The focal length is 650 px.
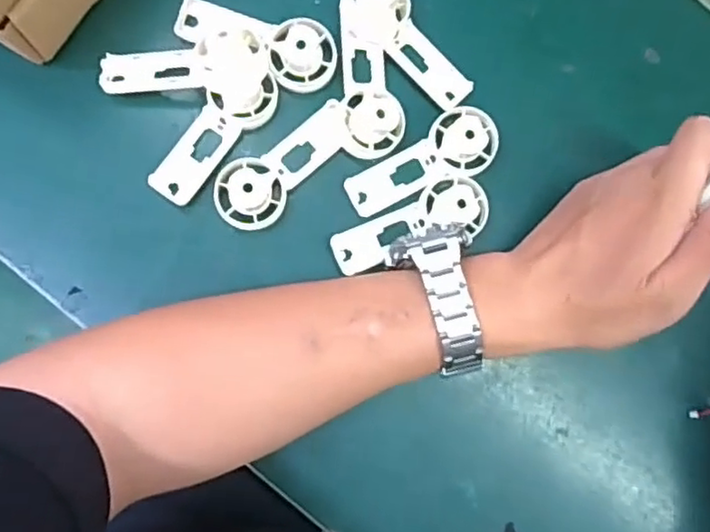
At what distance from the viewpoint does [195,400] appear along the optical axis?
304 mm

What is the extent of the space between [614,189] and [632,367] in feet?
0.399

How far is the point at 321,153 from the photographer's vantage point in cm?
38.5

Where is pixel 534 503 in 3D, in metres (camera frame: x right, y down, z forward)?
(0.106, 0.140, 0.383)

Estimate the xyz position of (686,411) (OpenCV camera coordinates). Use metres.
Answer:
(0.201, 0.088, 0.394)

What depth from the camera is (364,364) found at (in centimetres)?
32.7

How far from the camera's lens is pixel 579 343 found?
334mm

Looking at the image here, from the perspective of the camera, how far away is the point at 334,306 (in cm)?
33.4

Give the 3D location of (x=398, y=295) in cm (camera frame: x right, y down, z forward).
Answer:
(2.2, 1.5, 33.4)

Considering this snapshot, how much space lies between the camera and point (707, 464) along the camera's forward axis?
39.4 centimetres

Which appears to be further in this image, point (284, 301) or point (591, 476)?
point (591, 476)

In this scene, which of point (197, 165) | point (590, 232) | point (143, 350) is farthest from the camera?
point (197, 165)

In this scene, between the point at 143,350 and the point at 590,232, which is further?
the point at 590,232

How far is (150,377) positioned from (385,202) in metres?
0.166

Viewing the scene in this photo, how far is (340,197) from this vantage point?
38.3cm

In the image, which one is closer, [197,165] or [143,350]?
[143,350]

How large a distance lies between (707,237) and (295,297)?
20.2 centimetres

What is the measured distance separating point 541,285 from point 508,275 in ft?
0.061

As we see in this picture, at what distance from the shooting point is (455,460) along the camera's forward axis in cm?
38.1

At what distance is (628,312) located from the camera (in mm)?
318

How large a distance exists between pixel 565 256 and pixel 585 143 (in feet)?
0.353

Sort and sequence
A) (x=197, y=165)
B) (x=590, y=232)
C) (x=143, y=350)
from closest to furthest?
(x=143, y=350) < (x=590, y=232) < (x=197, y=165)

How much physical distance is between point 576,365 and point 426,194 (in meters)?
0.137
